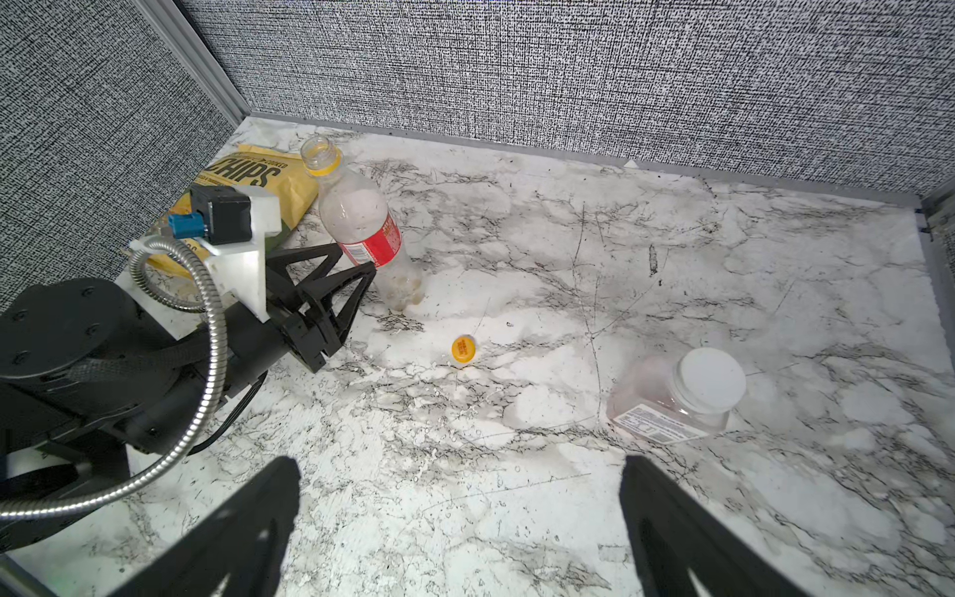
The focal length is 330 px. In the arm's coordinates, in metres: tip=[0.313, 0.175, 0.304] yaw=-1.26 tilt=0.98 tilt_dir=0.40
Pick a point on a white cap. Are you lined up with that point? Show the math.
White cap: pixel (708, 386)
Spot straight below the gripper: (502, 489)
Offset right in the picture ≈ 0.145 m
Offset up in the picture ≈ 0.056 m
Picture right, in the arm's axes = (cos(yaw), sin(yaw)) = (cos(-1.26), sin(-1.26)) = (0.306, -0.952)
Picture up, in the arm's axes = (-sin(yaw), cos(yaw)) = (0.952, 0.306)
Move = offset right × picture right + offset up × picture up = 0.145 × (0.306, -0.952) + 0.056 × (0.952, 0.306) = (0.098, -0.121) m
Target = tip + move = (0.313, 0.175) + (0.098, -0.121) = (0.411, 0.054) m
Distance to move = √(0.098² + (-0.121)²) = 0.156 m
Lined up (within 0.02 m)? 0.156 ≥ 0.02, so no
